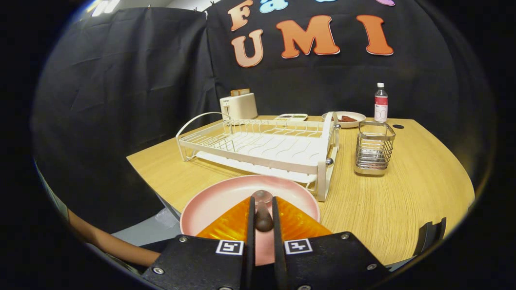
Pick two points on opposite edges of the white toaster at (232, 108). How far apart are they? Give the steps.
Real span ≈ 18.3 cm
Edge pixels: (220, 110), (255, 105)
Apparent span = √((255 − 220)² + (110 − 105)²) = 35 px
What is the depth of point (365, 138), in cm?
22.4
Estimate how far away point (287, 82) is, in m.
0.895
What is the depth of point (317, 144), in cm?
42.4
